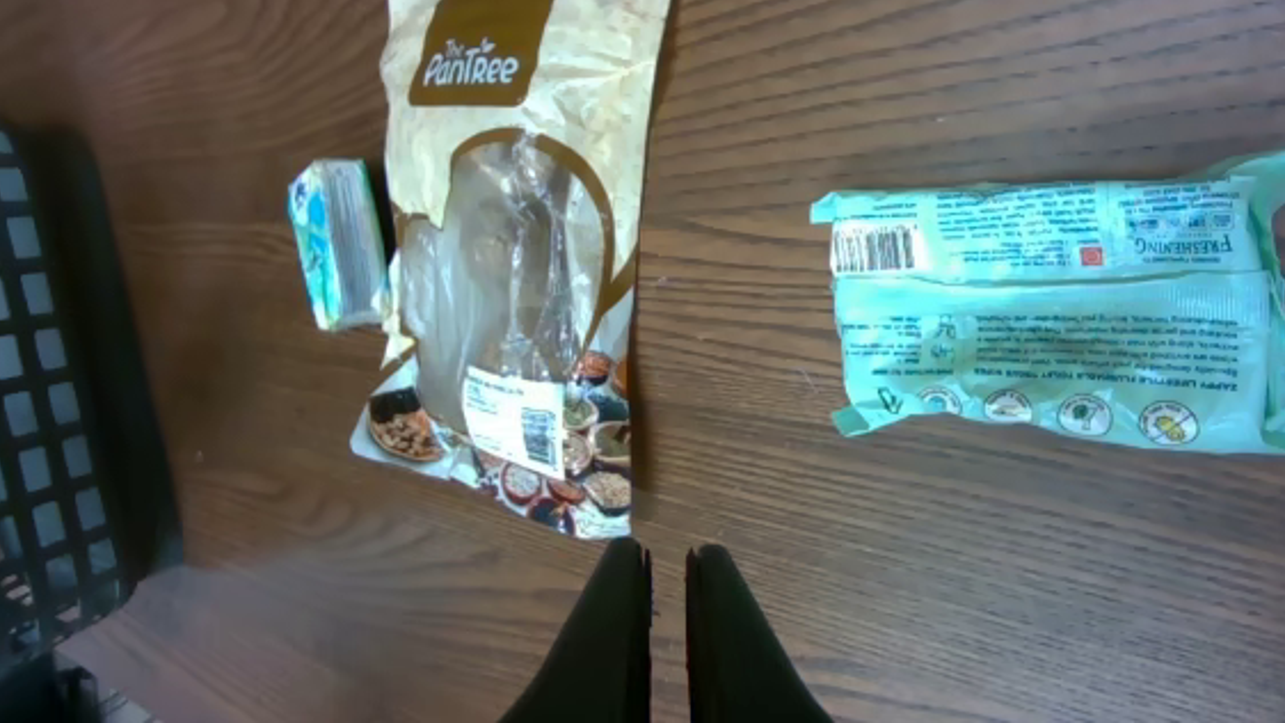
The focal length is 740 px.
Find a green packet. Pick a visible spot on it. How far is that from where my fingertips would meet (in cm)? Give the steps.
Where the fingertips would meet: pixel (687, 580), depth ≈ 9.5 cm
Green packet: pixel (1064, 307), depth ≈ 19.3 cm
Forward = object depth - fingertip depth = 19.3 - 9.5 = 9.8 cm
Right of the fingertips ≈ 9.8 cm
Down from the fingertips ≈ -3.5 cm
Distance = √(forward² + right² + down²) = √(9.8² + 9.8² + (-3.5)²) = 14.3 cm
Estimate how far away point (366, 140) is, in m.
0.363
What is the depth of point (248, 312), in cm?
44.7
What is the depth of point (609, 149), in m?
0.276
